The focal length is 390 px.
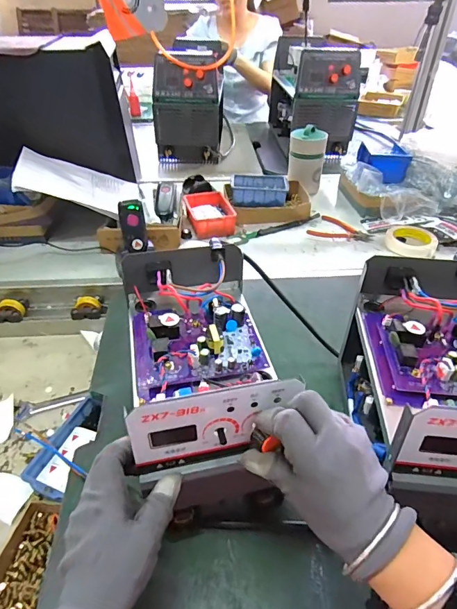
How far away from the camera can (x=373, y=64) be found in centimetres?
212.3

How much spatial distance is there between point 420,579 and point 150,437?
21.1 centimetres

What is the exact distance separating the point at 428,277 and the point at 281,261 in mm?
371

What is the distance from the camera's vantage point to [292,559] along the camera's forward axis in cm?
39.6

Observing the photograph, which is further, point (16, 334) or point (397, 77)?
point (397, 77)

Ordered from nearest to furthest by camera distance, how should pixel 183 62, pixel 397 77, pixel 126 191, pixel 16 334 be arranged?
pixel 16 334, pixel 126 191, pixel 183 62, pixel 397 77

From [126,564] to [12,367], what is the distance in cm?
54.6

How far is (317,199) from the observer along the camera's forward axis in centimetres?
117.9

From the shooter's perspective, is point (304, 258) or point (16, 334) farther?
point (304, 258)

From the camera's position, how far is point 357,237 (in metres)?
0.90

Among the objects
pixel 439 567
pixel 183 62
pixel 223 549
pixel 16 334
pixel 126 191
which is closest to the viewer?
pixel 439 567

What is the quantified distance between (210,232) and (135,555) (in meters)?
0.70

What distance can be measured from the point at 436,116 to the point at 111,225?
95.4cm

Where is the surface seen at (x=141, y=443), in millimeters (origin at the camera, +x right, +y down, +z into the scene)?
(-72, 114, 321)

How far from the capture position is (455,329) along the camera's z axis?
0.43 meters

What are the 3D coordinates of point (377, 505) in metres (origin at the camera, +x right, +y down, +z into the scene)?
(0.104, 0.140, 0.272)

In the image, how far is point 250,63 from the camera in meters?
1.61

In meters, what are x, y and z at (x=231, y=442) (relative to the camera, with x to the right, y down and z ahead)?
(0.003, 0.120, 0.341)

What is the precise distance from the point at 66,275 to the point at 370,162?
0.77 meters

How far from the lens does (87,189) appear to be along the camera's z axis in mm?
864

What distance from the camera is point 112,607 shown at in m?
0.26

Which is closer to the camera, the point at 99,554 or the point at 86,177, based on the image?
the point at 99,554

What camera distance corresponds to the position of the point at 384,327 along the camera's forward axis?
17.96 inches
